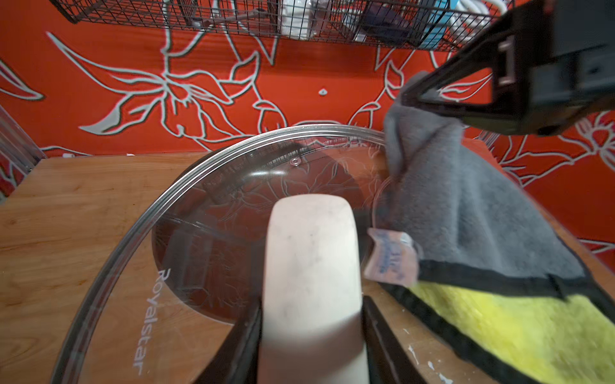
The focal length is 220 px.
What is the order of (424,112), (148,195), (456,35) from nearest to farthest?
(424,112)
(456,35)
(148,195)

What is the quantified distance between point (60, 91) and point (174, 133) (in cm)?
18.4

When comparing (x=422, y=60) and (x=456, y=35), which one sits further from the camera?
(x=422, y=60)

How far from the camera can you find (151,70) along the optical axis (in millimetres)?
404

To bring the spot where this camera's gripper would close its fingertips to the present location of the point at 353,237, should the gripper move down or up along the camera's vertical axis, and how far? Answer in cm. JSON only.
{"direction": "up", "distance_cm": 3.1}

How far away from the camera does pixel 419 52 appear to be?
0.490 metres

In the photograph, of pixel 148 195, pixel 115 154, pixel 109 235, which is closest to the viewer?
pixel 109 235

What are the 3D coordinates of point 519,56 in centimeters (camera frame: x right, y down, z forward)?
(13.1, -7.6, 13.4)

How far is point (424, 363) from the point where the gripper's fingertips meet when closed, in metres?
0.305

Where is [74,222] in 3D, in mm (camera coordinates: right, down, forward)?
(-402, 59, 363)

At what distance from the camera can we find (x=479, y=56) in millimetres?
158

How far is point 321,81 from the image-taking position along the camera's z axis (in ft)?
1.602

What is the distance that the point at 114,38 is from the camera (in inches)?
14.22

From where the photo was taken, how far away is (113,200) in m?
0.400

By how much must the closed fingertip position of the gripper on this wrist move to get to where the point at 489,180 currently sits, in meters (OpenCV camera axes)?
(0.145, -0.055, 0.080)

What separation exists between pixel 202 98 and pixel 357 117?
0.372m

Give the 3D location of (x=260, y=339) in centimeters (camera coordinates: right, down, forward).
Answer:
(-1.8, 5.1, 7.7)

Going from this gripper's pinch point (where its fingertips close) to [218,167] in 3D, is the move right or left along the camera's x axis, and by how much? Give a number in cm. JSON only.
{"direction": "left", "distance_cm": 6.9}

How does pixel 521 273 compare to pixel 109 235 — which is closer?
pixel 521 273

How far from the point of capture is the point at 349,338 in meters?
0.076

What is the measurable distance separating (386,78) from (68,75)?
0.627 meters

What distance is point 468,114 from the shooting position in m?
0.162

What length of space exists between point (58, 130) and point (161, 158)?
0.191m

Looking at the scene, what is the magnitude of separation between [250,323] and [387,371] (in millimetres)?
46

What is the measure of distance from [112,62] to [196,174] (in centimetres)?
40.9

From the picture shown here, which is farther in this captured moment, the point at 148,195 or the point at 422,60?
the point at 422,60

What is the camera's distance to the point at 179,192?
5.84 inches
